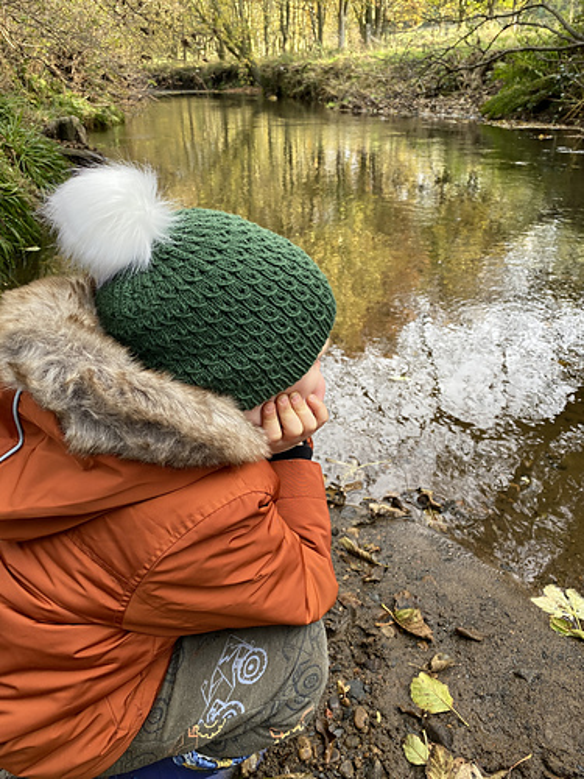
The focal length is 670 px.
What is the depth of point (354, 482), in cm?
105.1
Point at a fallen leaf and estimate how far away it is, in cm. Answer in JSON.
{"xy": [432, 695], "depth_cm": 69.5}
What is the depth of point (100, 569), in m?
0.505
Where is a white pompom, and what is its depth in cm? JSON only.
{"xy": [109, 218], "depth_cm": 56.9}
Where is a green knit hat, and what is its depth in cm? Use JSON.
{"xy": [193, 287], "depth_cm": 54.7}
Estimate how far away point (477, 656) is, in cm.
74.3
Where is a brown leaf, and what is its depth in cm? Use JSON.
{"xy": [358, 550], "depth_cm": 89.1}
